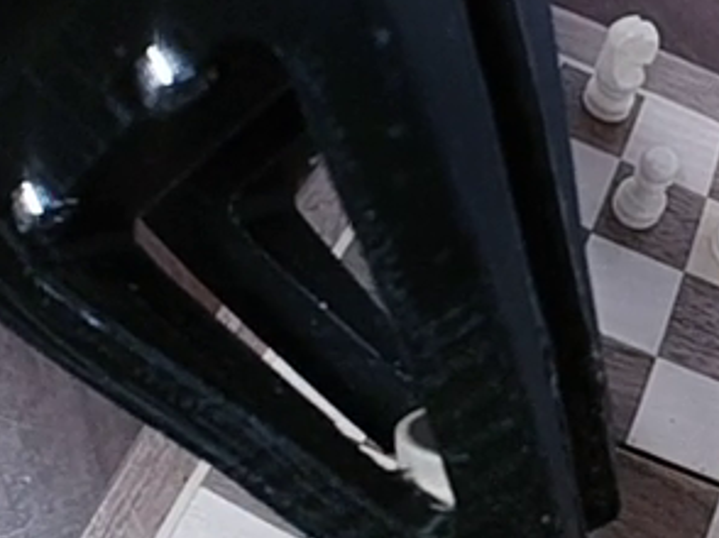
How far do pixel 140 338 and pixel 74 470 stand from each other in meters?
0.169

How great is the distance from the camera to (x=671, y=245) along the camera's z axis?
237 mm

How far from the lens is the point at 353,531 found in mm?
81

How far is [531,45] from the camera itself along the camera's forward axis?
0.086 m

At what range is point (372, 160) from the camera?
63mm

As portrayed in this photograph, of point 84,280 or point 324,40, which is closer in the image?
point 324,40

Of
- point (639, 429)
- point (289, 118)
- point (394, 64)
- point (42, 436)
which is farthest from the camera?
point (42, 436)

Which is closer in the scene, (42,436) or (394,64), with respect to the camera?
(394,64)

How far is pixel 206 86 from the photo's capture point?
0.069 metres

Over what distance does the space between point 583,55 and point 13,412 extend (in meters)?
0.220

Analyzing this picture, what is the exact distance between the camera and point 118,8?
6.3 centimetres

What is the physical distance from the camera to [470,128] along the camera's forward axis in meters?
0.067

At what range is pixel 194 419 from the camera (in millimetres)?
82

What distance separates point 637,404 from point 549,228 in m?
0.144

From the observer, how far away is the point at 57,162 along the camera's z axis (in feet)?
0.238

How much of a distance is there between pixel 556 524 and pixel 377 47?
45 mm

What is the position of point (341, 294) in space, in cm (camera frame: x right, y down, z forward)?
(-0.2, 0.3, 11.1)

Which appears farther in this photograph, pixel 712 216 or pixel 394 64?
pixel 712 216

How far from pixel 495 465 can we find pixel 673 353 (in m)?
0.167

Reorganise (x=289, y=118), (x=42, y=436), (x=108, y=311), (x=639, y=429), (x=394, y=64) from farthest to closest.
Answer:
1. (x=42, y=436)
2. (x=639, y=429)
3. (x=289, y=118)
4. (x=108, y=311)
5. (x=394, y=64)

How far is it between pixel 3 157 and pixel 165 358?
0.025 metres

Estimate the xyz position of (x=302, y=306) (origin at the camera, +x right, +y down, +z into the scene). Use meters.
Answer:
(-0.007, 0.005, 0.108)

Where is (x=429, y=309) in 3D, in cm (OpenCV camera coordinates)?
(0.6, 0.3, 6.8)
